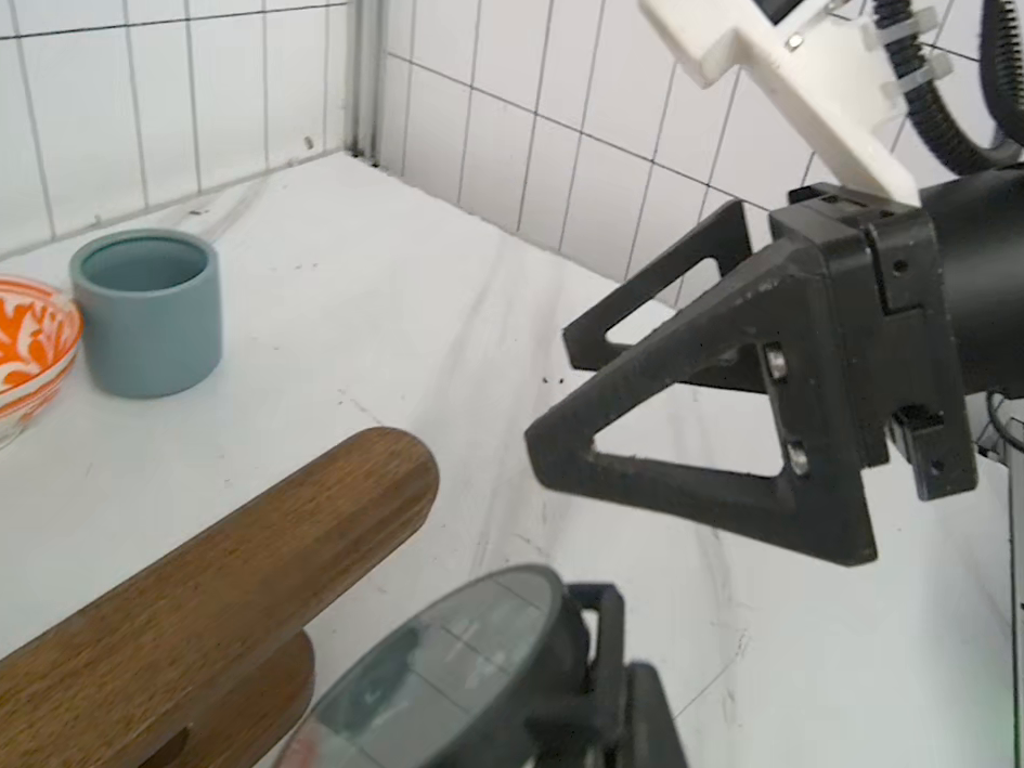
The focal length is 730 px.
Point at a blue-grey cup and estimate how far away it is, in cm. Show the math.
Position in the image: (132, 300)
Opposite edges: (140, 227), (155, 397)
Span in pixels = √((155 − 140)² + (397 − 227)²) = 171 px
Physical span ≈ 9.9 cm
Distance from the camera = focal length × physical span / span in pixels = 730 × 9.9 / 171 = 42.3 cm
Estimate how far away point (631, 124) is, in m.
0.712
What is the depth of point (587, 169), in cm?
75.2
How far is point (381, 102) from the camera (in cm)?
83.9
